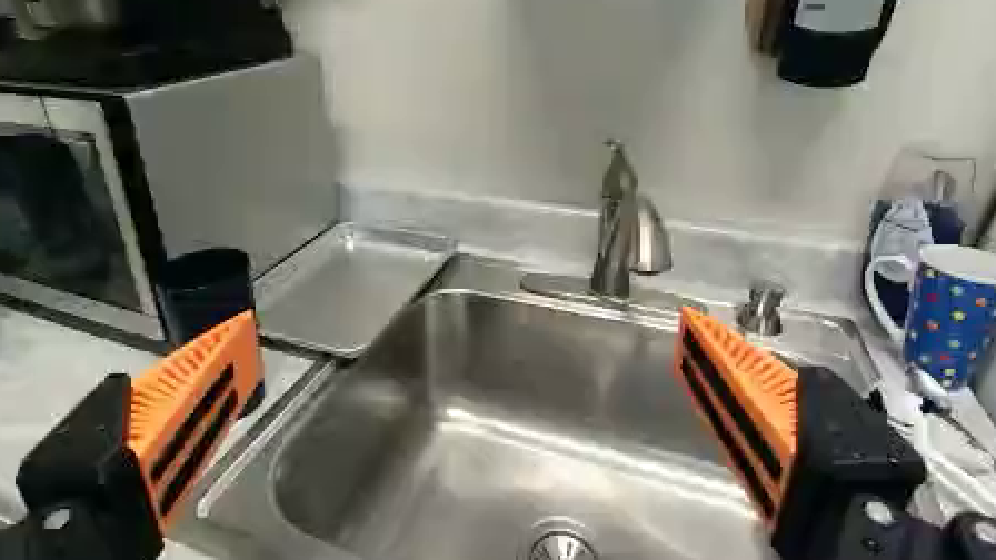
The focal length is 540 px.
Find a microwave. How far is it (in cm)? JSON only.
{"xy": [90, 187], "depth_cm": 59.4}
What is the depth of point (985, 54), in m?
0.60
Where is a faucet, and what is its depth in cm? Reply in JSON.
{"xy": [643, 225], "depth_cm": 53.7}
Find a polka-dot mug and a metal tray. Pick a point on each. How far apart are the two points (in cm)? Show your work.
Polka-dot mug: pixel (963, 287), depth: about 54.6 cm
Metal tray: pixel (332, 298), depth: about 78.1 cm
Difference across the image: about 71.1 cm
Depth difference = 78.1 - 54.6 = 23.5 cm
Straight-line distance = sqrt(difference across the image^2 + depth difference^2) = sqrt(71.1^2 + 23.5^2) = 74.9 cm
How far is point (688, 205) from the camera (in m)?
0.80
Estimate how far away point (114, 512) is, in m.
0.11
